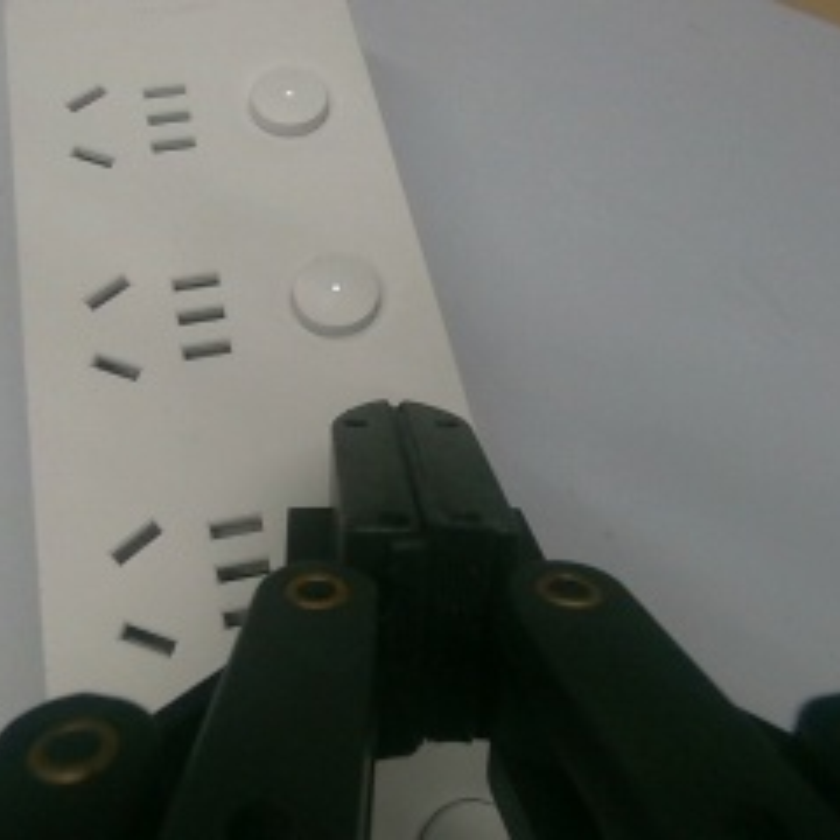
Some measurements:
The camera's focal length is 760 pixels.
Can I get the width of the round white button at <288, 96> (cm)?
1.3 centimeters

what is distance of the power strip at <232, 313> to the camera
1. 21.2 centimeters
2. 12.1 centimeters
2

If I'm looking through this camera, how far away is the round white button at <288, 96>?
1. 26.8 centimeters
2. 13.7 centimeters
2

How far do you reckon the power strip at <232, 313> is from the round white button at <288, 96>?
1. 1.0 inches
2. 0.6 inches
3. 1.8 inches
3

